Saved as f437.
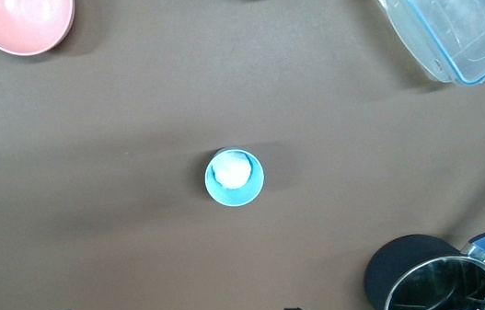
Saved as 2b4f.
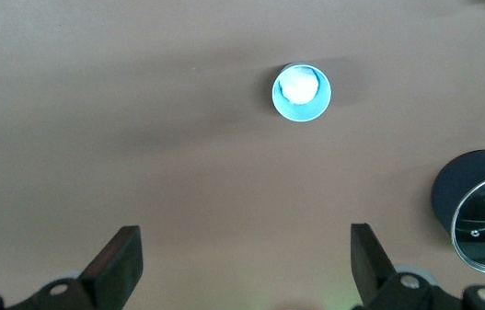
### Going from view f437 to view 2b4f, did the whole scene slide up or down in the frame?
up

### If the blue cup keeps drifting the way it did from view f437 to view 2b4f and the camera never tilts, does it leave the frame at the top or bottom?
top

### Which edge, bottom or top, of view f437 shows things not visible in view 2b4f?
top

